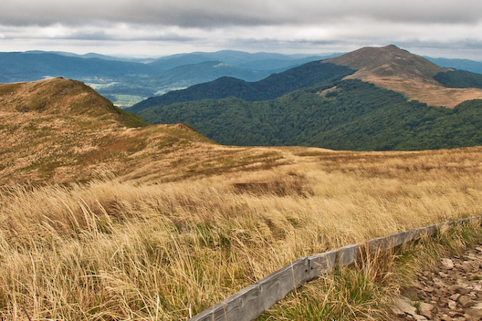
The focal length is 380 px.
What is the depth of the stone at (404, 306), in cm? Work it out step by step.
Endpoints: (395, 308), (416, 308)
Actual size ≈ 31.3 cm
Size in the image = 416 - 395 = 21 px
Distance = focal length * actual size / size in the image = 380 * 31.3 / 21 = 566.4 cm
